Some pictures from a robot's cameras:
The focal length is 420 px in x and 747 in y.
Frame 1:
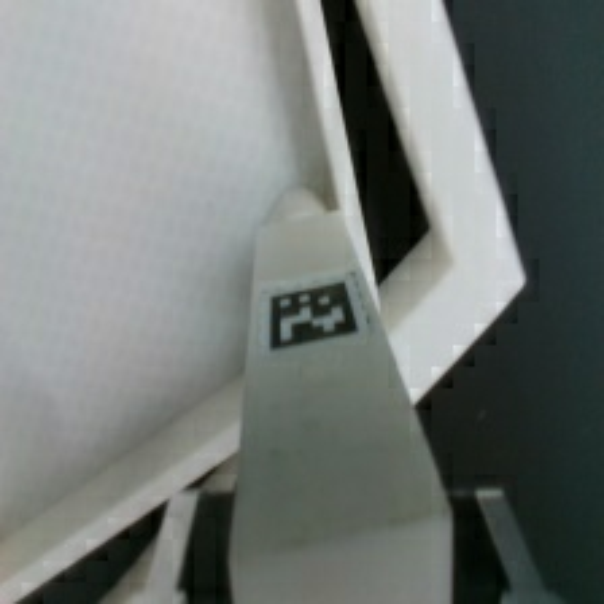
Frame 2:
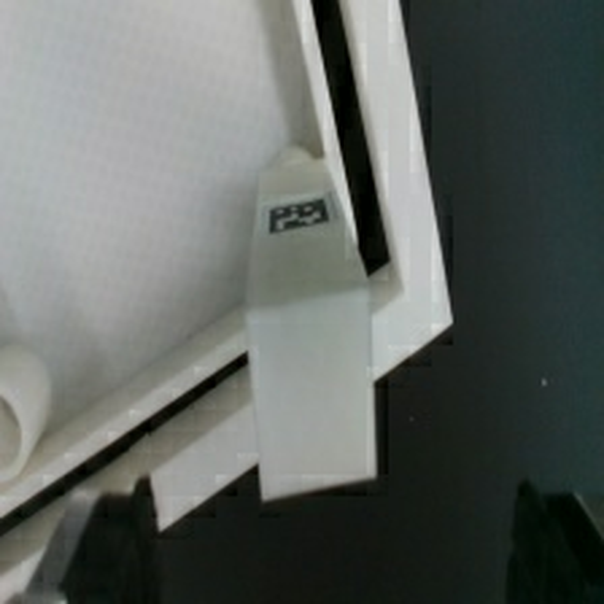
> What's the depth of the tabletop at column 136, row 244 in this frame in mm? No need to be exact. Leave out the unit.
225
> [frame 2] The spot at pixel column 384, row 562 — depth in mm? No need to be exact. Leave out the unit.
280
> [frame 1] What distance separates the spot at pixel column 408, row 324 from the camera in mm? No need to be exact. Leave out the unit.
162
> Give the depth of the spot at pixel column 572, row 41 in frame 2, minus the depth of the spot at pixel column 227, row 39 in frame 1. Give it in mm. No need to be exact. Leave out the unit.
61
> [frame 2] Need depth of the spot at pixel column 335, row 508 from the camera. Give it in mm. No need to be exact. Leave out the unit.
270
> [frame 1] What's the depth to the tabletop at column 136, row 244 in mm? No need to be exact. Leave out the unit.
178
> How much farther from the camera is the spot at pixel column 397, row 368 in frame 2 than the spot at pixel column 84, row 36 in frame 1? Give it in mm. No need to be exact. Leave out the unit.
92
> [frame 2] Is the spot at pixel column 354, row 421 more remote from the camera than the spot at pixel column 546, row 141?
No
